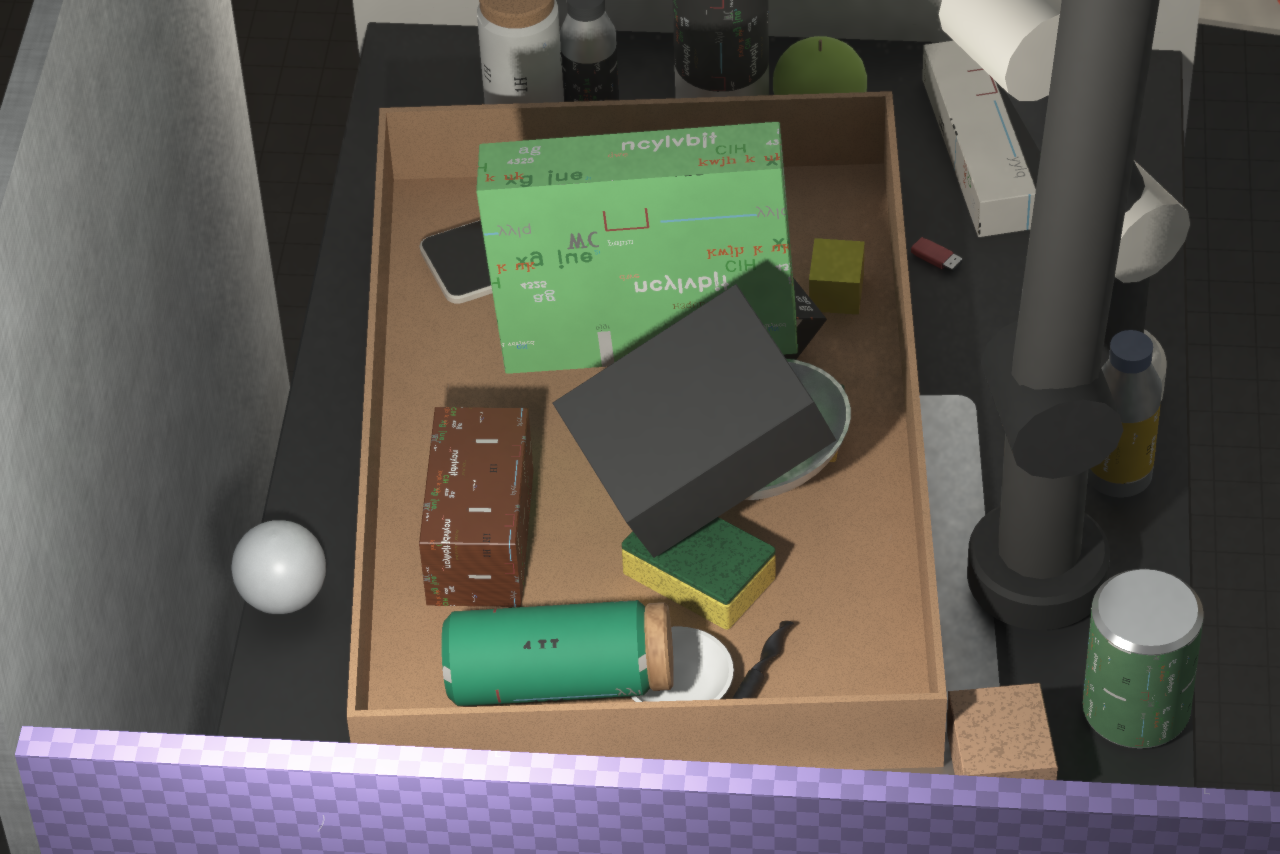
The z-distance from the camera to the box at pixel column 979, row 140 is 2.78 metres.
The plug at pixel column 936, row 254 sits 2.74 metres from the camera.
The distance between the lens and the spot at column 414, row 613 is 2.52 metres.
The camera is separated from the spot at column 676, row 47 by 2.82 metres.
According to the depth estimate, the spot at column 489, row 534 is 2.47 metres from the camera.
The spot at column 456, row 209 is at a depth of 2.80 metres.
